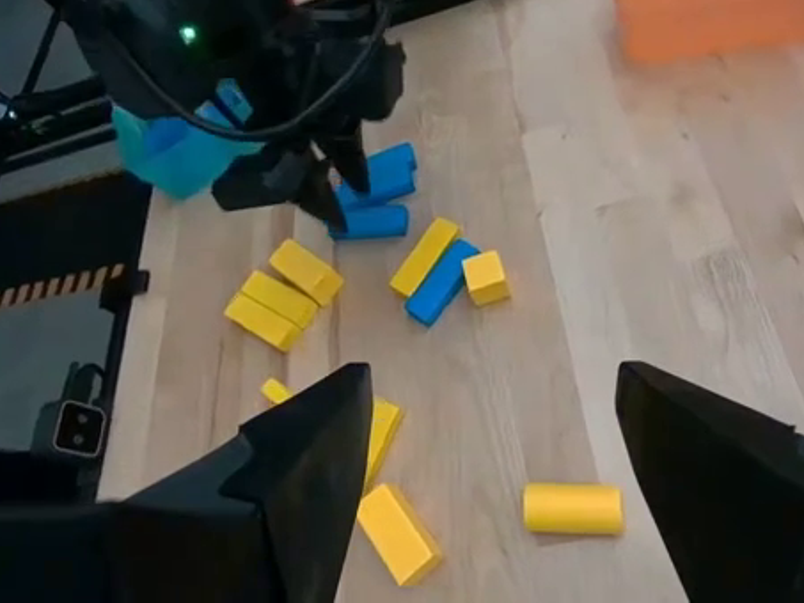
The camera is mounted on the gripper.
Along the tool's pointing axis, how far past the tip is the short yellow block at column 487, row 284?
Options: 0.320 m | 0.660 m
0.320 m
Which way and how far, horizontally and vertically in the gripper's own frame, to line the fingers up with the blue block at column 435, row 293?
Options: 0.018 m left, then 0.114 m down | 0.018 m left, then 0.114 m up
0.018 m left, then 0.114 m down
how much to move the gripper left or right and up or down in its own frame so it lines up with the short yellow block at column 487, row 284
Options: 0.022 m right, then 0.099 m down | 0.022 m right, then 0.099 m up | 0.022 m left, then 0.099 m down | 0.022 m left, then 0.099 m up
0.022 m right, then 0.099 m down
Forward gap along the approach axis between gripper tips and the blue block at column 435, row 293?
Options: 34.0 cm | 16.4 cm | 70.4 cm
34.0 cm
